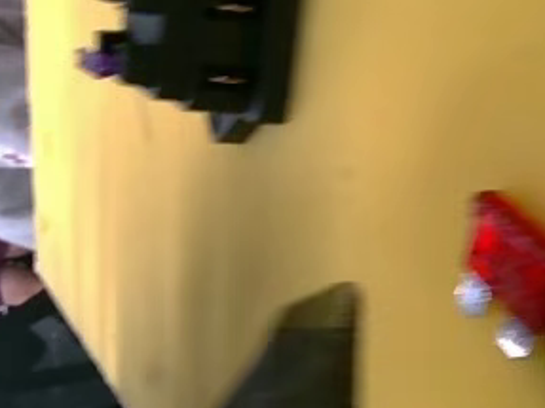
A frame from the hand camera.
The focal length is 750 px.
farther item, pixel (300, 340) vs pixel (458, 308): pixel (458, 308)
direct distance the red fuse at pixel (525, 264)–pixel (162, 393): 203 mm
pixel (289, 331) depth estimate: 82 mm
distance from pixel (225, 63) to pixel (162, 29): 14 mm
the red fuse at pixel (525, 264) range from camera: 93 mm
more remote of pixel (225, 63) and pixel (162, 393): pixel (162, 393)
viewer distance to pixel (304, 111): 158 mm
